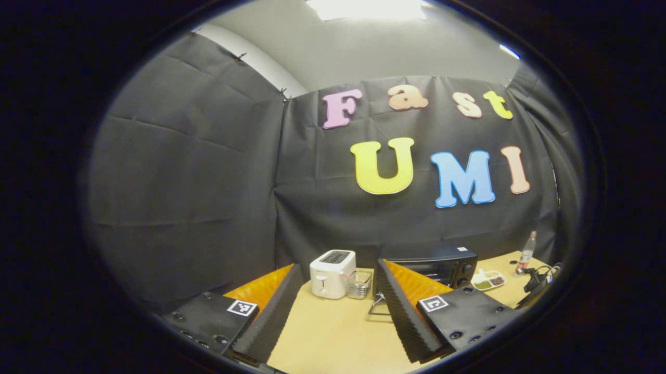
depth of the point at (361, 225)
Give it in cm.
83.4
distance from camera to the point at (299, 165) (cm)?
101.6
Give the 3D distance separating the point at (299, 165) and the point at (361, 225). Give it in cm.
55.1
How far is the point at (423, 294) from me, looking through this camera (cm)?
7.5
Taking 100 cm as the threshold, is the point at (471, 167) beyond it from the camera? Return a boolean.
false
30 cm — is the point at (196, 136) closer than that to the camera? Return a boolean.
false
